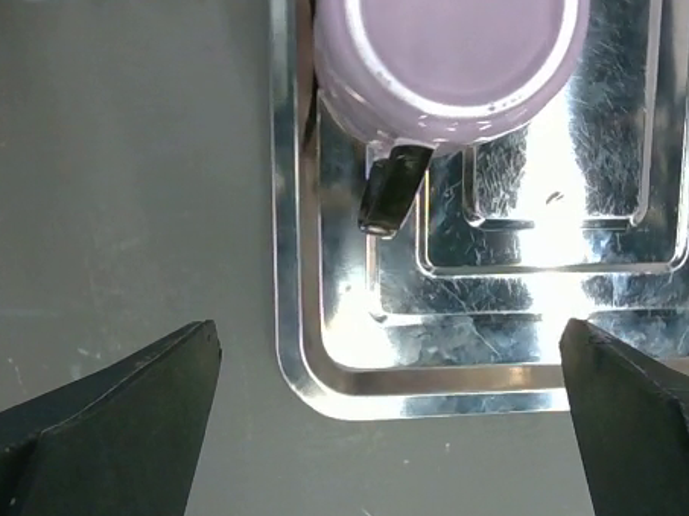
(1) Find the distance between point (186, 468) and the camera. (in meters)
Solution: 0.129 meters
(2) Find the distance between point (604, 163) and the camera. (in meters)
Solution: 0.268 meters
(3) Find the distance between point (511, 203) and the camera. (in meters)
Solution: 0.269 meters
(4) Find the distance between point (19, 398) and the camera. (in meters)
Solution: 0.272 meters
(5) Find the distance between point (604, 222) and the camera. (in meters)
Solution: 0.272 meters
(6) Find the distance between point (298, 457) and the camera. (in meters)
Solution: 0.282 meters
